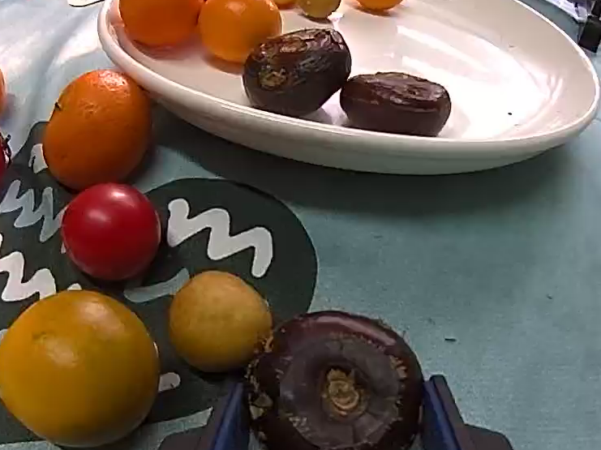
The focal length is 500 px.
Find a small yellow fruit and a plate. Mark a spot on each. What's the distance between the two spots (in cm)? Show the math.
Small yellow fruit: at (221, 320), depth ≈ 12.1 cm
Plate: at (507, 140), depth ≈ 15.6 cm
Offset across the image ≈ 10.2 cm
Depth offset = 15.6 − 12.1 = 3.5 cm
Total distance = √(offset across the image² + depth offset²) = √(10.2² + 3.5²) = 10.8 cm
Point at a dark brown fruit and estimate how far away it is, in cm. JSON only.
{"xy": [337, 405], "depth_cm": 11.3}
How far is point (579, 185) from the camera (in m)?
0.210
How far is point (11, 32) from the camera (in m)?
0.246
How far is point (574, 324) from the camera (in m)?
0.158
